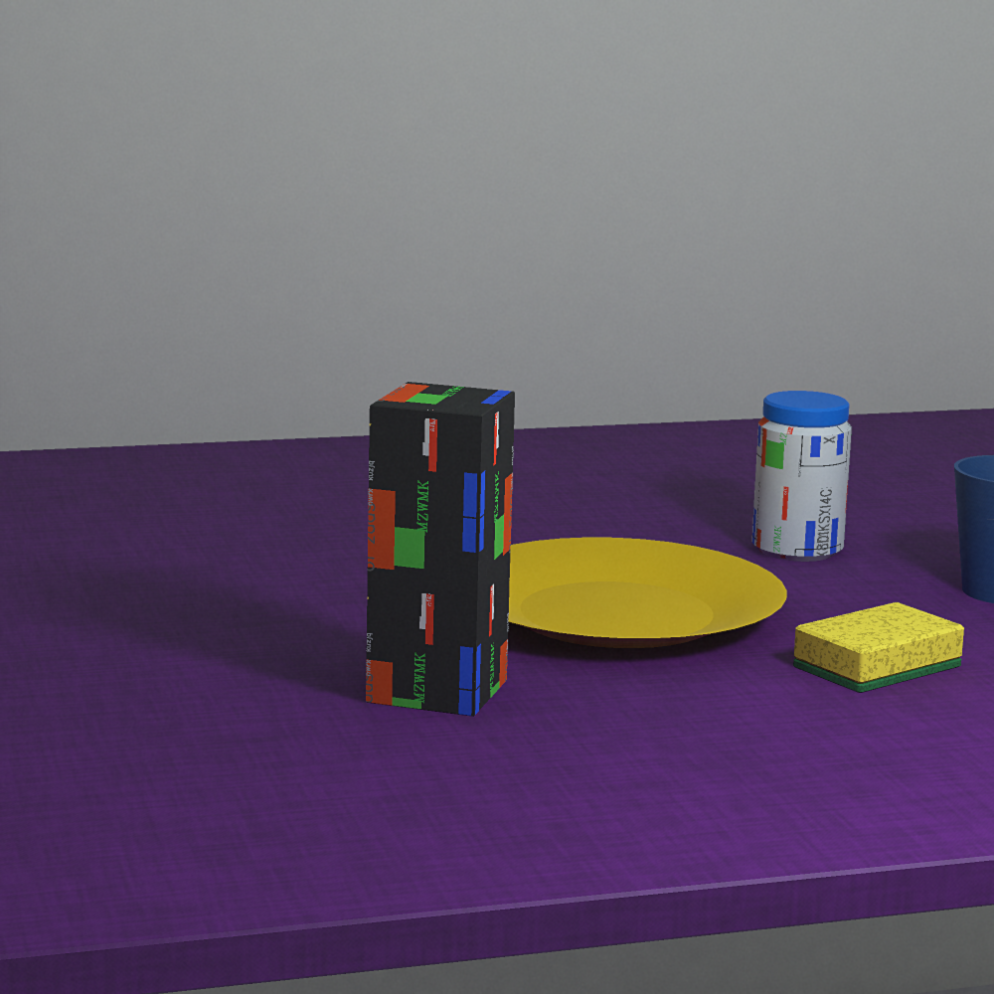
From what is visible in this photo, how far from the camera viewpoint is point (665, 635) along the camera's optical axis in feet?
5.461

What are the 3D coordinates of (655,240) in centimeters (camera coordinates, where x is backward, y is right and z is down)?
(-224.2, 14.7, -23.8)

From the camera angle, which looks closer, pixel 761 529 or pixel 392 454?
pixel 392 454

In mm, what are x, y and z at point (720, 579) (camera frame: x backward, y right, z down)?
(-1763, 163, 61)

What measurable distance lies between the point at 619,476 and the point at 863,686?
1.822ft

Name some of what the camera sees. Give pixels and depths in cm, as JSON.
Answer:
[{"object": "sponge", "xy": [878, 646], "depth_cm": 157.5}, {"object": "jar", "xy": [801, 475], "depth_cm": 183.6}]

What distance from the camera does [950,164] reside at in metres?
2.306

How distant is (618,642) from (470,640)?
16.2cm

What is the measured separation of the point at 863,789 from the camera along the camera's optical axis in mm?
1413

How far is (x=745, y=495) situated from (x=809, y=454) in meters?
0.216

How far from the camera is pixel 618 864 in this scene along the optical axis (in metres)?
1.301

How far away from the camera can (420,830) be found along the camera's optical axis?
1.338 m

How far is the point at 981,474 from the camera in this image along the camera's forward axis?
1808mm

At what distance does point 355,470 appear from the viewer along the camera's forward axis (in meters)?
2.089

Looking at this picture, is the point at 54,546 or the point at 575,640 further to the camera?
the point at 54,546

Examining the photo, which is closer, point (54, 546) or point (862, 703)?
point (862, 703)

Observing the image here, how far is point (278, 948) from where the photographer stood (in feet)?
3.992

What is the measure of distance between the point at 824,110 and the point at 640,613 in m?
0.731
